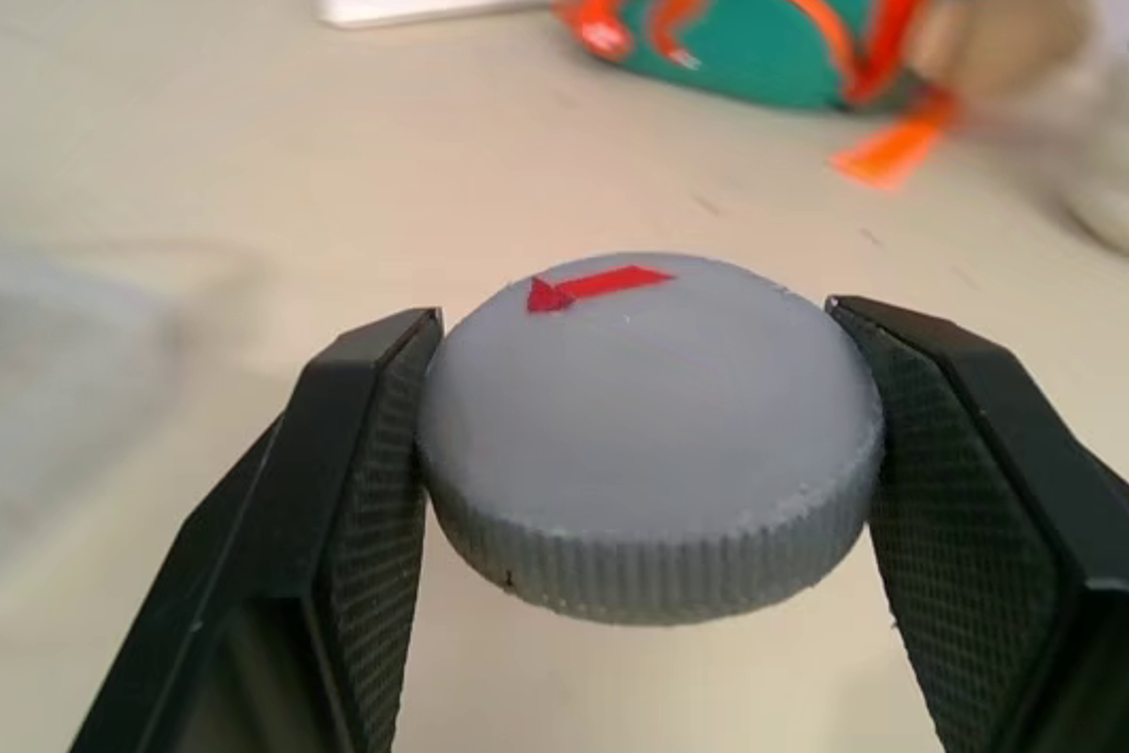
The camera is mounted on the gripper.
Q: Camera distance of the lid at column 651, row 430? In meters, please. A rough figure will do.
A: 0.08 m.
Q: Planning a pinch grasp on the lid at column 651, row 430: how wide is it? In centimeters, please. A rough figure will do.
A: 5 cm.
